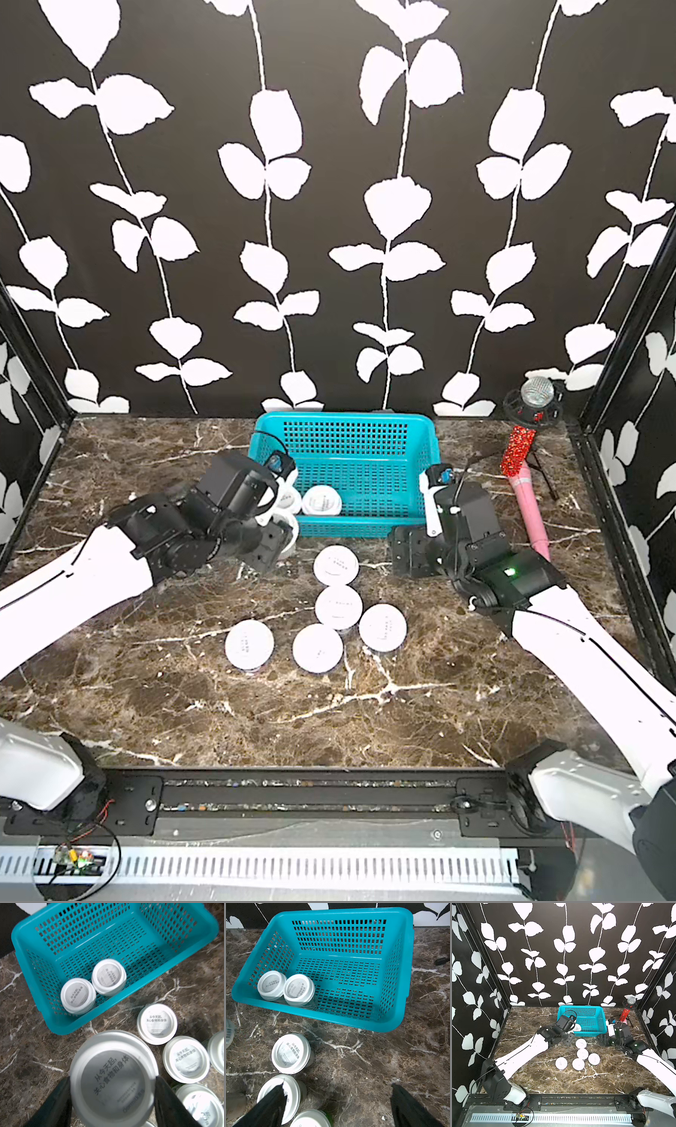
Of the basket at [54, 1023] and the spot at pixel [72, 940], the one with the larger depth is the spot at pixel [72, 940].
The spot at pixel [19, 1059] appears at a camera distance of 12.7 inches.
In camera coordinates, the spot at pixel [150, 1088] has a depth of 3.5 inches.
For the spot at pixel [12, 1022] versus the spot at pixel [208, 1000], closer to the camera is the spot at pixel [208, 1000].
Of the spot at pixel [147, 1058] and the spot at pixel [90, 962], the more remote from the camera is the spot at pixel [90, 962].
